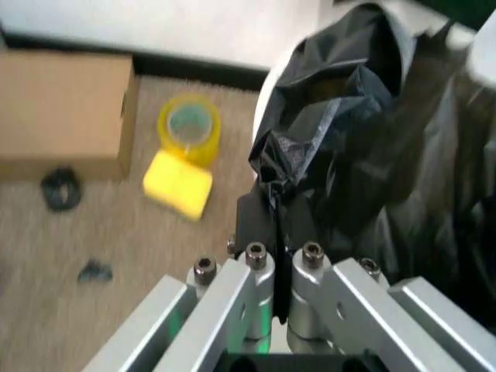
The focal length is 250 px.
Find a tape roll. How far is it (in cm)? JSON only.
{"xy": [190, 118], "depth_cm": 52.2}
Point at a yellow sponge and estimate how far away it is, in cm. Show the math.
Pixel: (174, 182)
Opposite edges: (148, 169), (207, 199)
Size in pixels = sqrt((207 - 148)^2 + (199 - 169)^2) = 66 px
True size ≈ 11.4 cm
Depth = focal length * true size / size in pixels = 250 * 11.4 / 66 = 43.2 cm
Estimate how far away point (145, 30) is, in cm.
50.9
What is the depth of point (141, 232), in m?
0.429
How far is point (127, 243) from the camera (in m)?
0.417
